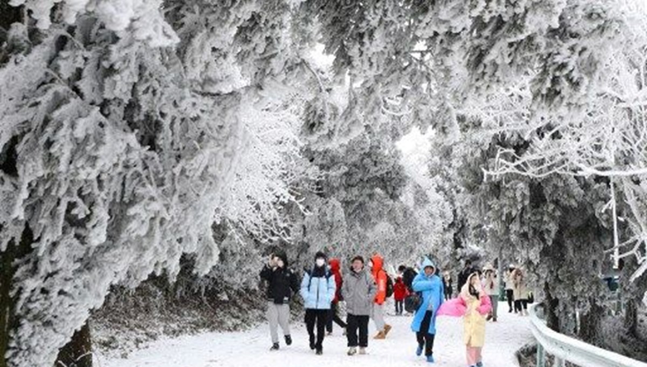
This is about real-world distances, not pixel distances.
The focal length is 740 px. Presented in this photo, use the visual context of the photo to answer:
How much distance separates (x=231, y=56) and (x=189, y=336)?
40.8 ft

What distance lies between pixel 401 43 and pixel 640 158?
8806mm

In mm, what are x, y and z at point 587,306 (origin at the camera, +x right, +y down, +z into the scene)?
(6556, 3047, 18359)

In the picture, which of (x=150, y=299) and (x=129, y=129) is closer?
(x=129, y=129)

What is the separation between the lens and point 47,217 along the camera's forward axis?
5.34 metres

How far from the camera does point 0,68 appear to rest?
16.7 ft

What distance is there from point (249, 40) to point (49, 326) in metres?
2.67

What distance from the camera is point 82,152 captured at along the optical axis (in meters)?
5.12

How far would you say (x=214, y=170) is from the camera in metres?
5.82

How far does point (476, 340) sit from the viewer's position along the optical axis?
1272 centimetres

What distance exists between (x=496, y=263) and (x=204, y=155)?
2062 centimetres

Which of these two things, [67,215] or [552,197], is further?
[552,197]

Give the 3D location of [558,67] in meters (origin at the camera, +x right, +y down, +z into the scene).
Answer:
(1.63, -0.80, 5.12)

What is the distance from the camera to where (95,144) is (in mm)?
5152

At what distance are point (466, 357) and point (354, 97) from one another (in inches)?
366

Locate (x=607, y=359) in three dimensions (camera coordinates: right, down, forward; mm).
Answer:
(2126, 1318, 5535)

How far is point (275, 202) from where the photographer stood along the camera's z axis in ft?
75.5

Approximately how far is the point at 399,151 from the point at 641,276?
864cm

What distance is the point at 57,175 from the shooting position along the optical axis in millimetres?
5180

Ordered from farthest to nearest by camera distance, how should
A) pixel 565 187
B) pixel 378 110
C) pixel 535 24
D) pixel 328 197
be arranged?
pixel 328 197
pixel 565 187
pixel 378 110
pixel 535 24

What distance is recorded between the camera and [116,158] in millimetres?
5293

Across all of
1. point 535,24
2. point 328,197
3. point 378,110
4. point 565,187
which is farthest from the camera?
point 328,197

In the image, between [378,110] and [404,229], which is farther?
[404,229]
